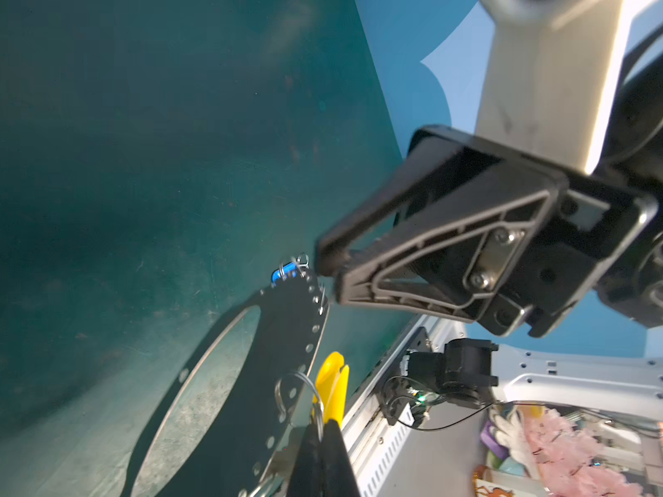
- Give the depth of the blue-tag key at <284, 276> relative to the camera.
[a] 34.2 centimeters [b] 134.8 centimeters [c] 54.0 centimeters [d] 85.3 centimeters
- a
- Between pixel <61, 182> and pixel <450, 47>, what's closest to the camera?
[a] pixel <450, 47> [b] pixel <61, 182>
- b
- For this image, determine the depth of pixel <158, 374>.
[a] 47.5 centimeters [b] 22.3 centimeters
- b
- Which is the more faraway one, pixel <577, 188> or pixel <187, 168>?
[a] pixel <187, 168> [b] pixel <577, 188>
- a
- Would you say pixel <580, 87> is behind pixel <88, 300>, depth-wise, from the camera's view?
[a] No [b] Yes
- a
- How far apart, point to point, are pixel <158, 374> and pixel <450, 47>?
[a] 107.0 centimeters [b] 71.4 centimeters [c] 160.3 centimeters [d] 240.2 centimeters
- b
